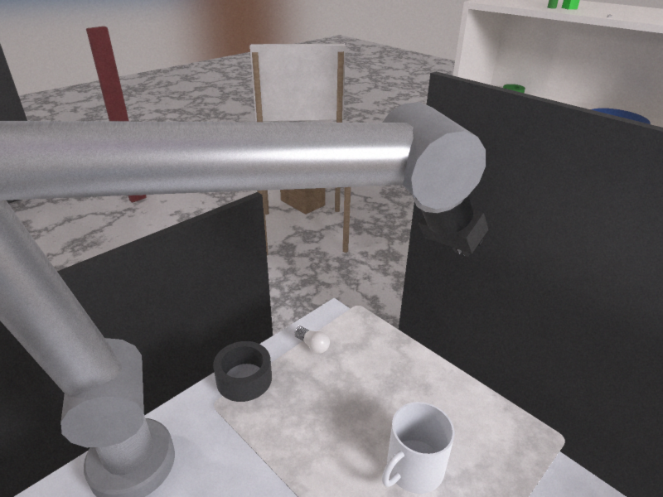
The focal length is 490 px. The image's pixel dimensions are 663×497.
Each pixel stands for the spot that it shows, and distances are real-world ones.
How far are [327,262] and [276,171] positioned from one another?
1.730 metres

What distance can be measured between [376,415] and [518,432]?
0.792 feet

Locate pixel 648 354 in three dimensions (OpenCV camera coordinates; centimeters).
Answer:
(60.6, 20.3, 93.1)

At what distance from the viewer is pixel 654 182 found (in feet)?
2.653

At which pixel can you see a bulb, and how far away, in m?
(313, 339), 0.953 m

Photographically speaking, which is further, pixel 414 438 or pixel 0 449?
pixel 0 449

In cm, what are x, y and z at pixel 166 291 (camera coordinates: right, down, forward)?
(-37.6, 9.9, 111.5)

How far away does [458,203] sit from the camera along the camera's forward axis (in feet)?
2.081

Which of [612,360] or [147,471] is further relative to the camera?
[612,360]

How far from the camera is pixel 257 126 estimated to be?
524 millimetres

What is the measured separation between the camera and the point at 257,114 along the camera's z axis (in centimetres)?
228.9

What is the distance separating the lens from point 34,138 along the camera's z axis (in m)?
0.451

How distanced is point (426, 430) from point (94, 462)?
518mm

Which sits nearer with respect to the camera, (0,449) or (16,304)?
(16,304)

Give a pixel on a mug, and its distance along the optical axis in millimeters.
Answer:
(420, 436), 804 millimeters

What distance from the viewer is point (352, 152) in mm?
543

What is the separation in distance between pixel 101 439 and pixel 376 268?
5.428 ft

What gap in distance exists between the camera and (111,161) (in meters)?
0.469

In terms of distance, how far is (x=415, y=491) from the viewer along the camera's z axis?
739 mm
